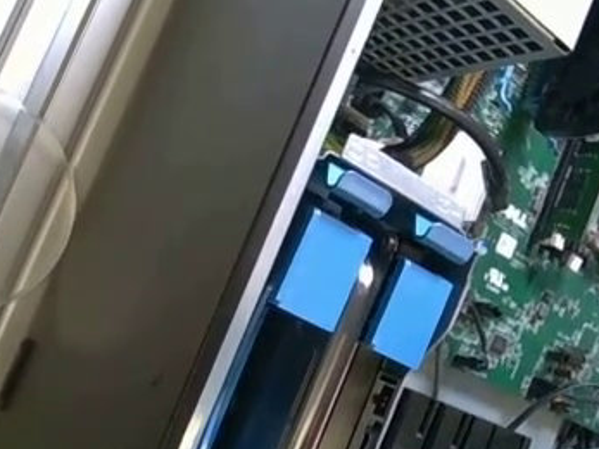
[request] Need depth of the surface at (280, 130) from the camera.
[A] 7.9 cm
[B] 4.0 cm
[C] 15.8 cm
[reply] [C] 15.8 cm
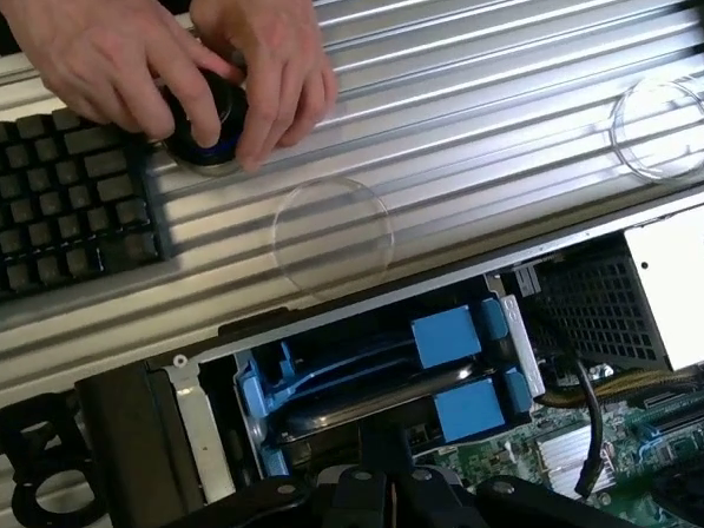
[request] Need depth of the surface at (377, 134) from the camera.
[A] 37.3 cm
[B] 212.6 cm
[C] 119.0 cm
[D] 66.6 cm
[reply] [A] 37.3 cm
